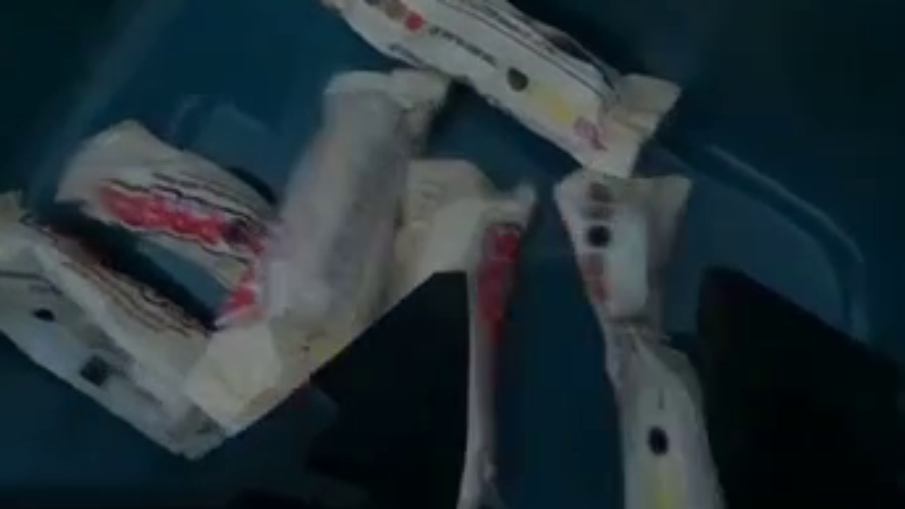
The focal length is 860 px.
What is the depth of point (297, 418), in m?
0.067
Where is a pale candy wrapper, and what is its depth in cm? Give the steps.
Pixel: (148, 187)
Endpoints: (147, 239), (191, 155)
Size in the image = √((191 − 147)² + (239 − 155)²) = 95 px
True size ≈ 1.9 cm
Distance = focal length × true size / size in the image = 860 × 1.9 / 95 = 17.2 cm
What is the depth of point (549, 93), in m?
0.162
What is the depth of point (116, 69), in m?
0.195
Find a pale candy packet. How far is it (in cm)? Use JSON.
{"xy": [620, 213], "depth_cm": 16.2}
